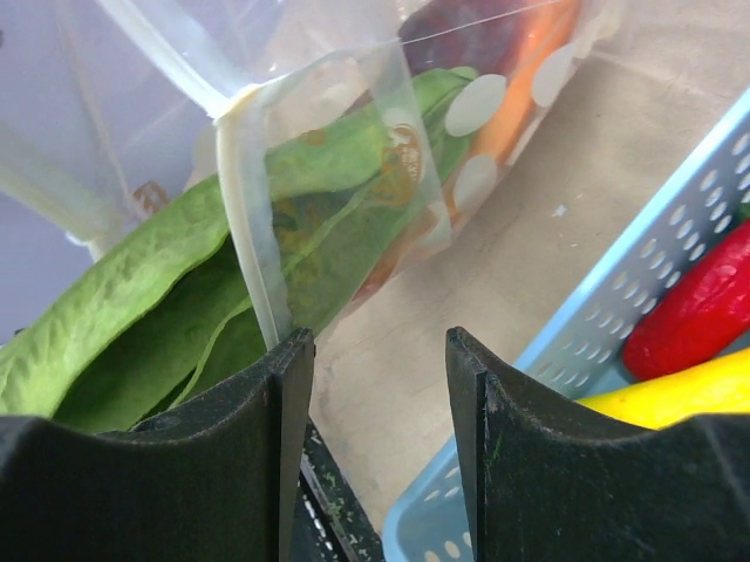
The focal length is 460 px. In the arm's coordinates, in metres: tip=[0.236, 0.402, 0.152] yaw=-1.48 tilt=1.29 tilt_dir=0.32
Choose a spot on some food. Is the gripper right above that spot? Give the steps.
Food: at (715, 386)
Going straight down, the gripper lands at: (538, 377)
Gap right in the image ≈ 0.081 m
Gap up in the image ≈ -0.014 m
Image right, in the arm's axes = (cos(yaw), sin(yaw)) = (cos(-1.48), sin(-1.48)) = (0.091, -0.996)
Image up, in the arm's axes = (-sin(yaw), cos(yaw)) = (0.996, 0.091)
Move = gap right × image right + gap up × image up = 0.081 × (0.091, -0.996) + (-0.014) × (0.996, 0.091) = (-0.007, -0.082) m
New position = tip + move = (0.236, 0.402) + (-0.007, -0.082) = (0.229, 0.320) m
Distance to move = √((-0.007)² + (-0.082)²) = 0.082 m
Lined up (within 0.02 m)? 0.082 ≥ 0.02, so no
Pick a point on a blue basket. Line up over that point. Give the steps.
Blue basket: at (574, 354)
Going straight down, the gripper lands at: (538, 377)
Gap right in the image ≈ 0.036 m
Gap up in the image ≈ 0.001 m
Image right, in the arm's axes = (cos(yaw), sin(yaw)) = (cos(-1.48), sin(-1.48)) = (0.091, -0.996)
Image up, in the arm's axes = (-sin(yaw), cos(yaw)) = (0.996, 0.091)
Move = gap right × image right + gap up × image up = 0.036 × (0.091, -0.996) + 0.001 × (0.996, 0.091) = (0.004, -0.036) m
New position = tip + move = (0.236, 0.402) + (0.004, -0.036) = (0.240, 0.366) m
Distance to move = √(0.004² + (-0.036)²) = 0.036 m
Already lined up (within 0.02 m)? 0.036 ≥ 0.02, so no
